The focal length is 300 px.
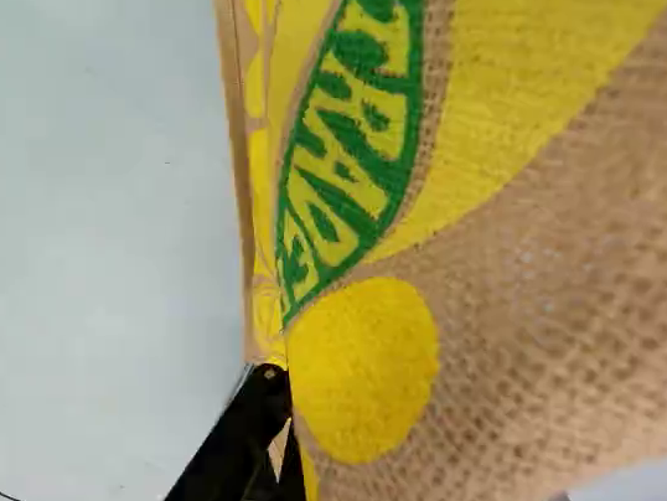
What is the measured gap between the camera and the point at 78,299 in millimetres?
866

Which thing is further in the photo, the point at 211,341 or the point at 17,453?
the point at 17,453

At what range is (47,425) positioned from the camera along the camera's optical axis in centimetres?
110.3

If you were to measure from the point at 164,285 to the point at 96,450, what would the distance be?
2.878 ft

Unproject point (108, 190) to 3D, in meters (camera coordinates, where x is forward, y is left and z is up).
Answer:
(0.728, 0.557, 0.149)

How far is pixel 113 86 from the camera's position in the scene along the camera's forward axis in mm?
633

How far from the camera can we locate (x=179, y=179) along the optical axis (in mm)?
701

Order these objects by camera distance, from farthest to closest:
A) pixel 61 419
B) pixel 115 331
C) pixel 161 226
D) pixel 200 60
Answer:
pixel 61 419, pixel 115 331, pixel 161 226, pixel 200 60

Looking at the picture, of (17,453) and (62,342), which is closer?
(62,342)

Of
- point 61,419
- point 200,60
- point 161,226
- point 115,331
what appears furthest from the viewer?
point 61,419

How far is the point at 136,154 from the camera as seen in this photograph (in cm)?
68.8

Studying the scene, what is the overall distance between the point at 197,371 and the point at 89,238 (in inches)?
19.31

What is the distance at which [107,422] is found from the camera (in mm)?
1062

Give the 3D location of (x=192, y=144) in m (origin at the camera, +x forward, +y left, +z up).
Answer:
(0.666, 0.318, 0.239)

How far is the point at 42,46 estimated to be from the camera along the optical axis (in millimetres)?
614

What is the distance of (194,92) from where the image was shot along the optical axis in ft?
2.045

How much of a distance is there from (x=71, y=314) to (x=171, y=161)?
24.11 inches

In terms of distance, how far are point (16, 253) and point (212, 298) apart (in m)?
0.579

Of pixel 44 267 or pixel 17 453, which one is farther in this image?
pixel 17 453

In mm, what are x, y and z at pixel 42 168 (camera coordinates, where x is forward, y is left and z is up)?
(721, 722, 205)

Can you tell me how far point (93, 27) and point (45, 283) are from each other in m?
0.706

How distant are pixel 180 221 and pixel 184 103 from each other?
274 millimetres

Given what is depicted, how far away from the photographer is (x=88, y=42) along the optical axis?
604 mm
